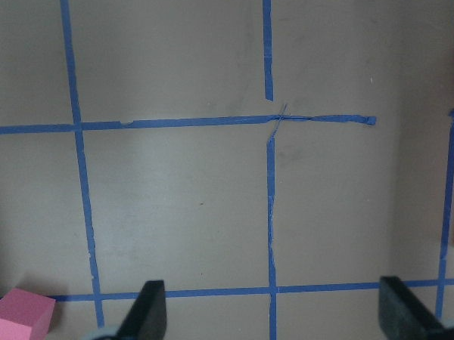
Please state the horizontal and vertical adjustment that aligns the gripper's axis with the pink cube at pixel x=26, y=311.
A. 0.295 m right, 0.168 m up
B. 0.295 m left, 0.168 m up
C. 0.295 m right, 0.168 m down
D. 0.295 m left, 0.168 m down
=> D.
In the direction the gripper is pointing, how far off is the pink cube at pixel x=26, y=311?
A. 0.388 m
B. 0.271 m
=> B.
